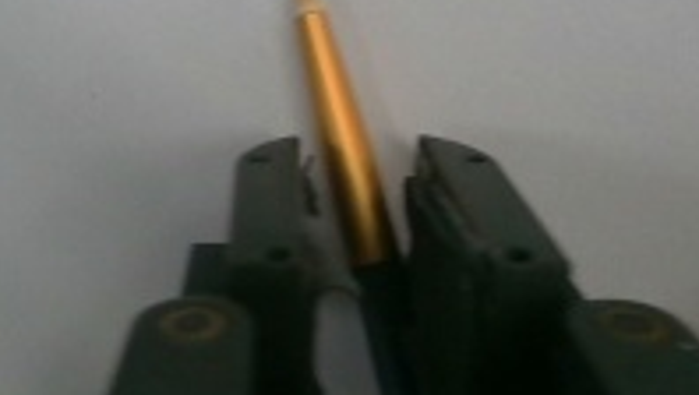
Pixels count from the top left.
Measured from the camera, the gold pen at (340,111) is 107 mm away.
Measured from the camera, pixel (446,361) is 81 mm away.
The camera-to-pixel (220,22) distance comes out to 109 mm.
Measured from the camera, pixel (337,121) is 106 mm away.
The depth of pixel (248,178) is 86 mm.
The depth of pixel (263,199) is 81 mm.
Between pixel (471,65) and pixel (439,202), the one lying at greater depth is pixel (471,65).
